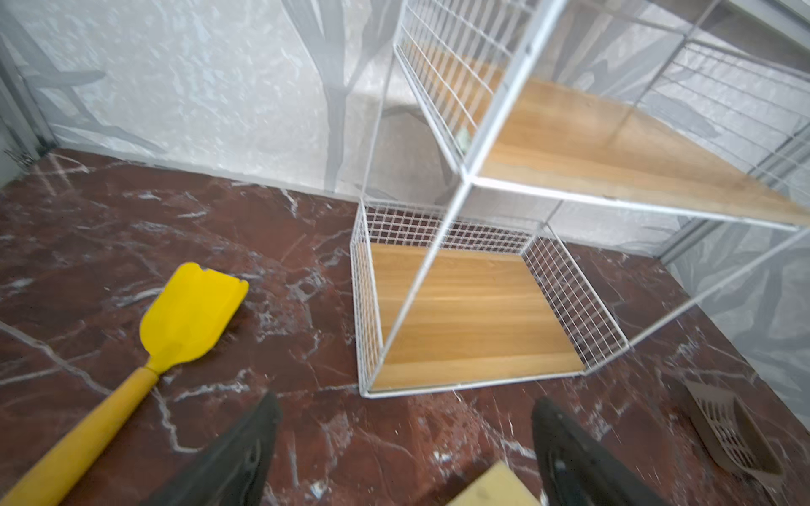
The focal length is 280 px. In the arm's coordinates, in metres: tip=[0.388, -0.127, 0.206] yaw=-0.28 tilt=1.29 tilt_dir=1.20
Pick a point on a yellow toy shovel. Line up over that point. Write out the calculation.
Yellow toy shovel: pixel (193, 315)
Going straight down, the gripper lands: below the picture
Gap right in the picture: about -0.154 m
Gap up in the picture: about 0.130 m
Picture right, in the arm's axes = (cos(yaw), sin(yaw)) = (cos(-0.28), sin(-0.28)) = (0.961, -0.276)
Picture up, in the arm's axes = (-sin(yaw), cos(yaw)) = (0.276, 0.961)
Move = gap right * picture right + gap up * picture up = -0.154 * (0.961, -0.276) + 0.130 * (0.276, 0.961) = (-0.112, 0.167) m
New position = tip + move = (0.388, -0.127) + (-0.112, 0.167) = (0.276, 0.040) m
Length of the move = sqrt((-0.112)^2 + 0.167^2) = 0.201 m
Lined up before moving (within 0.02 m)? 0.201 >= 0.02, so no
